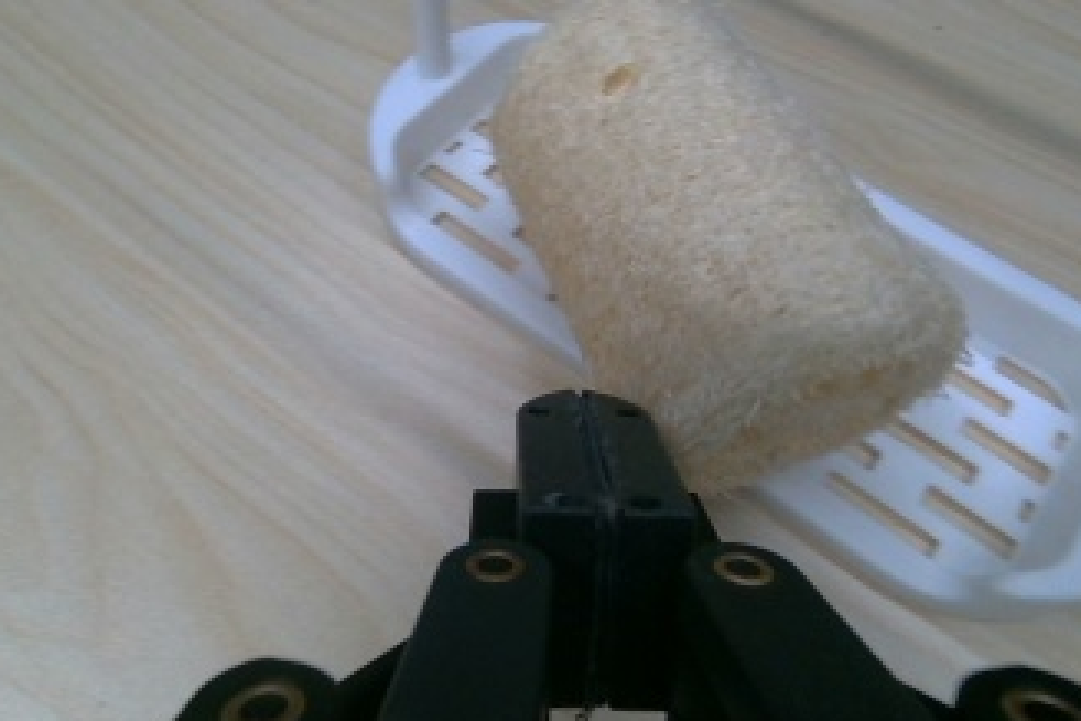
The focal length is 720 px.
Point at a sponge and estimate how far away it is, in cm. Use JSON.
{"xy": [765, 319], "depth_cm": 10.0}
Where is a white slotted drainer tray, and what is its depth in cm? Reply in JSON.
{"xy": [1009, 504], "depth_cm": 13.1}
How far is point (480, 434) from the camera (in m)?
0.137
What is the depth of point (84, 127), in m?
0.169
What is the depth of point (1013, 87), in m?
0.181
